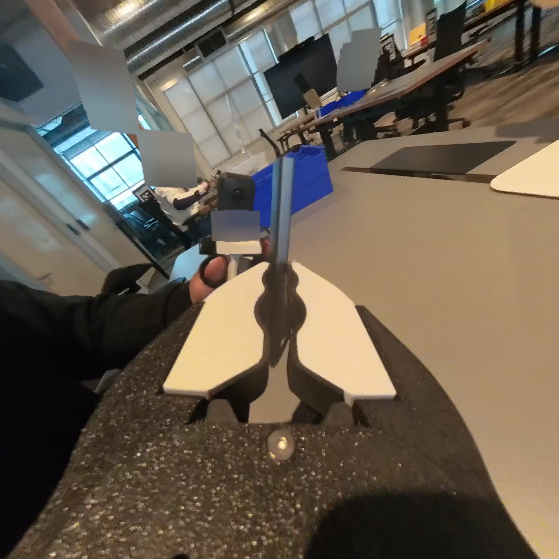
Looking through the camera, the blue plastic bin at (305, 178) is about 53.9 cm away.
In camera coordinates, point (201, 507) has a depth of 4.0 cm.
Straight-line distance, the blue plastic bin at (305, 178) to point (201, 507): 57.2 cm.
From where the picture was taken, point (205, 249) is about 22.6 cm away.
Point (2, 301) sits 30.2 cm from the camera.
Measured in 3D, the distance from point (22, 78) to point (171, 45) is 230.1 cm.
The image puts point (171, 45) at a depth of 402.5 cm.
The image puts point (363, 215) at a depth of 40.7 cm.
